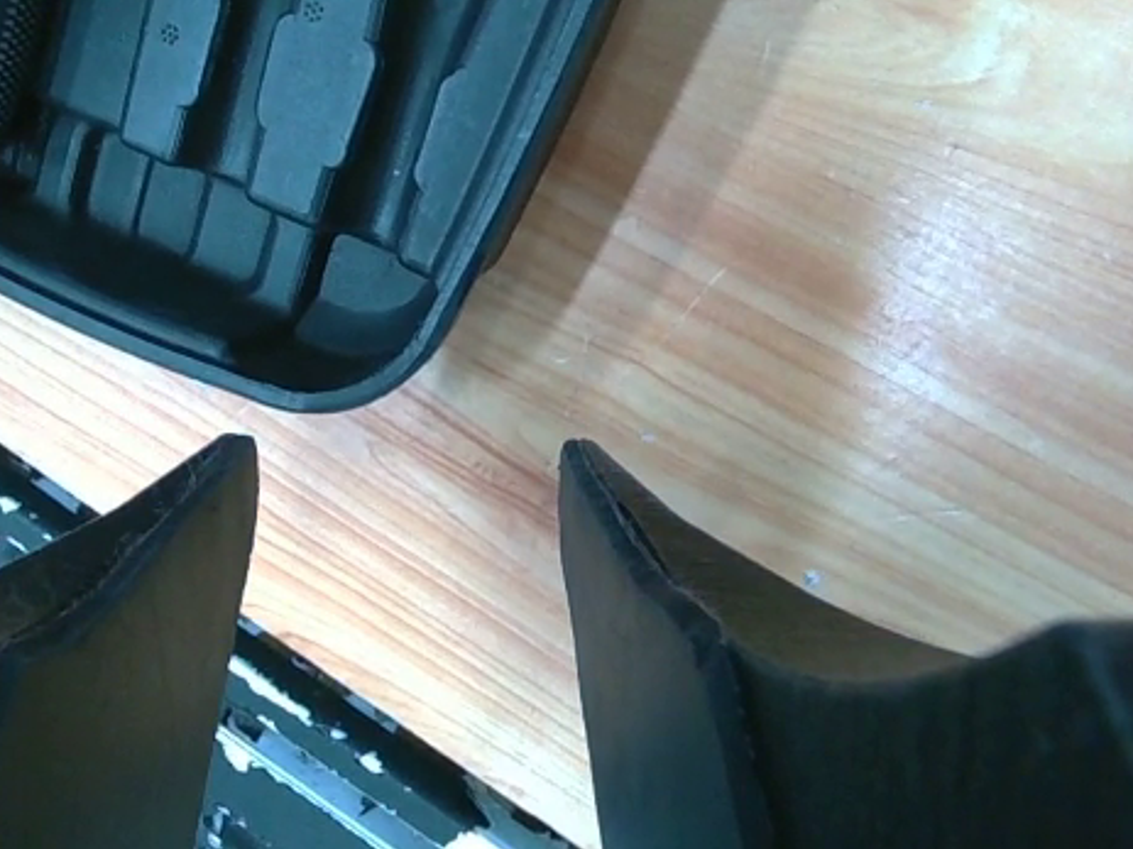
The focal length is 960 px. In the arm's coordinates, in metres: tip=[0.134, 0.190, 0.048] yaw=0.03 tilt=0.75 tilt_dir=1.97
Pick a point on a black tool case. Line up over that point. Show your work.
Black tool case: pixel (287, 130)
Going straight down, the gripper lands at: (476, 405)
Error right in the image: about -0.025 m
Error up in the image: about 0.052 m
Image right, in the arm's axes = (cos(yaw), sin(yaw)) = (cos(0.03), sin(0.03)) = (1.000, 0.030)
Image up, in the arm's axes = (-sin(yaw), cos(yaw)) = (-0.030, 1.000)
Move = error right * image right + error up * image up = -0.025 * (1.000, 0.030) + 0.052 * (-0.030, 1.000) = (-0.027, 0.051) m
Goal = tip + move = (0.134, 0.190) + (-0.027, 0.051) = (0.107, 0.241) m
Distance to move = sqrt((-0.027)^2 + 0.051^2) = 0.058 m
Lined up before moving (within 0.02 m)? 0.058 >= 0.02, so no
